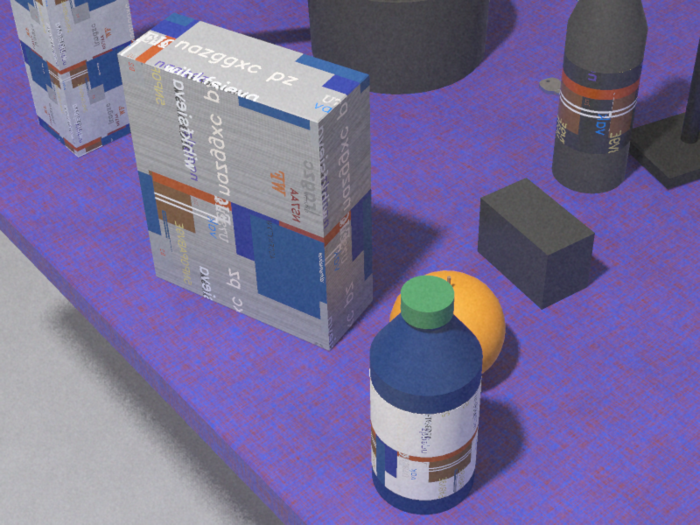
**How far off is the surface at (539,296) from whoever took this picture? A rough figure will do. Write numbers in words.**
Eight hundred ninety-one millimetres

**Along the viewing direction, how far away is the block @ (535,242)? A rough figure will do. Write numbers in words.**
Eight hundred seventy-one millimetres

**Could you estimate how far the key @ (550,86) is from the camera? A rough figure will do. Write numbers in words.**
One thousand one hundred five millimetres

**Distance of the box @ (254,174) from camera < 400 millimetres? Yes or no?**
No

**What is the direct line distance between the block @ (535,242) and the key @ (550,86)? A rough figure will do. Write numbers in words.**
Two hundred eighty millimetres

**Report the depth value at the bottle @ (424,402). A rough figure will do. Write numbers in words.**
Six hundred ninety-three millimetres

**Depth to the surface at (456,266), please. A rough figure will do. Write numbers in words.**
Nine hundred thirty-three millimetres

